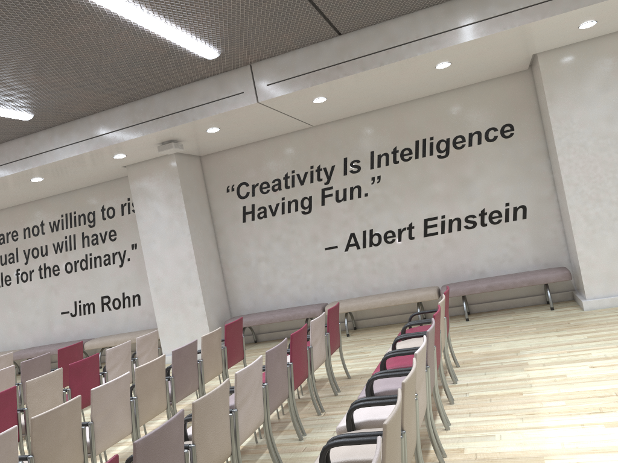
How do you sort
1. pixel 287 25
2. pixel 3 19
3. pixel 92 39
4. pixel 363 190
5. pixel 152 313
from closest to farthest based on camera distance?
pixel 3 19 → pixel 92 39 → pixel 287 25 → pixel 363 190 → pixel 152 313

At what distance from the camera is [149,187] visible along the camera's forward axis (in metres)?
9.21

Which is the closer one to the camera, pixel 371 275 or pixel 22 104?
pixel 22 104

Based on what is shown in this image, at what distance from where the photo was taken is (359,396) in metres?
3.94

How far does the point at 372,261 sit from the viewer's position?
8923 millimetres

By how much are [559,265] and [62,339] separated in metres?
9.52

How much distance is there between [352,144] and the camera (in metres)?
8.92

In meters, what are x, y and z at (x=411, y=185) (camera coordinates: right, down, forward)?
(1.66, -0.74, 8.65)

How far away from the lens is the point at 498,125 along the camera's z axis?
8.20m

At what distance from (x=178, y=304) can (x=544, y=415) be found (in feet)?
21.2

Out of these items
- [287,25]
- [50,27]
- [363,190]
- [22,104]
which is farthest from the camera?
[363,190]

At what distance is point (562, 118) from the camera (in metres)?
7.14

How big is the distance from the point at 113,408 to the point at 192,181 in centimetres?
569

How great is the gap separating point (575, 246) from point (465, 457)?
454 centimetres

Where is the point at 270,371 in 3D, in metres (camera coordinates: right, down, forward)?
(-0.30, 1.09, 4.19)

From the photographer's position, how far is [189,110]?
7.16 m

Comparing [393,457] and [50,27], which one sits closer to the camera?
[393,457]

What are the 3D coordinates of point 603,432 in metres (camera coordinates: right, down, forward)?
(2.01, 1.37, 3.64)

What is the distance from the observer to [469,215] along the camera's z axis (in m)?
8.40

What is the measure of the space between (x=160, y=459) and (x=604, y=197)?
257 inches

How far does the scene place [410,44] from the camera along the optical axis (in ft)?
20.4

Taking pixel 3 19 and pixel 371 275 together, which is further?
pixel 371 275

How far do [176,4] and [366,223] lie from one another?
196 inches
